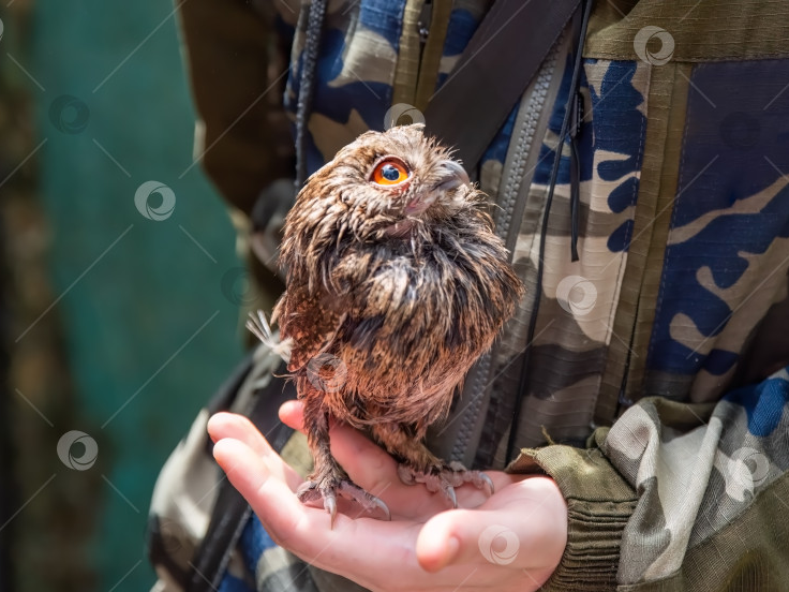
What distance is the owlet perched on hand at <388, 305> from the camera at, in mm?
413 millimeters

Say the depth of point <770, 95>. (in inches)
17.7 inches

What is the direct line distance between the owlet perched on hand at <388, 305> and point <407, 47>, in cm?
15.0 centimeters

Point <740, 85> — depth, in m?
0.452 meters

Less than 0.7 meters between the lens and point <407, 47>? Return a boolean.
true

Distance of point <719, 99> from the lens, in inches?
17.9 inches

